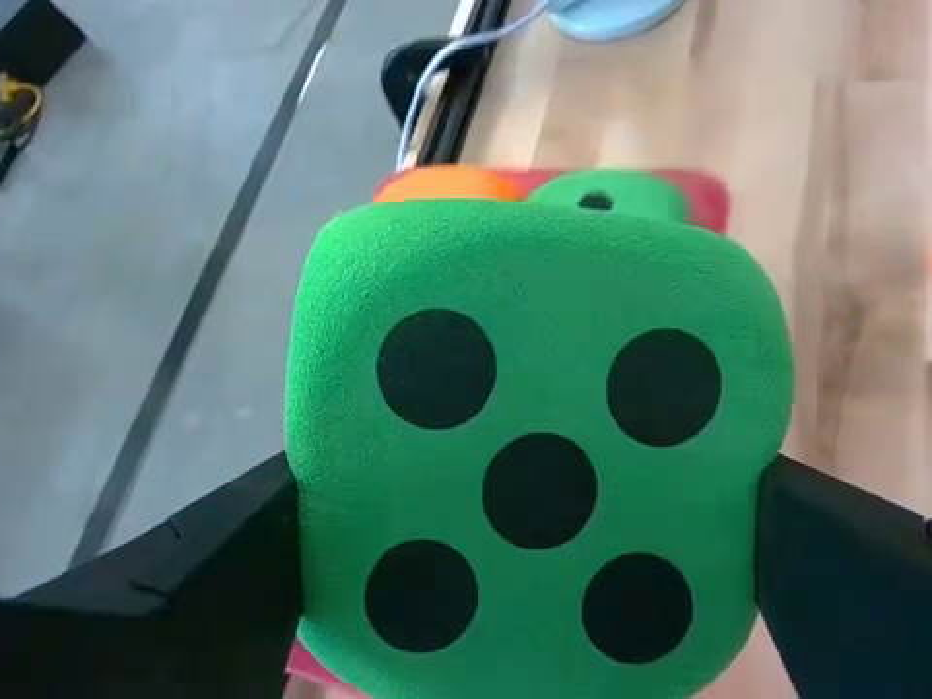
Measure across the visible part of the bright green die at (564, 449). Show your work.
True span ≈ 6.9 cm
Opposite edges: (288, 449), (775, 449)
Span in pixels = 775 − 288 = 487 px
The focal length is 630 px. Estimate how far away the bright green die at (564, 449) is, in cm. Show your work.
Depth = focal length × true span ÷ span in pixels = 630 × 6.9 ÷ 487 = 8.9 cm
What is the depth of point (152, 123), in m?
2.136
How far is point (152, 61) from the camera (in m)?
2.298
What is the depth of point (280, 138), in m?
1.878
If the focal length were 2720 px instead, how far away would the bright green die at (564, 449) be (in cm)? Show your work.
Depth = focal length × true span ÷ span in pixels = 2720 × 6.9 ÷ 487 = 38.5 cm
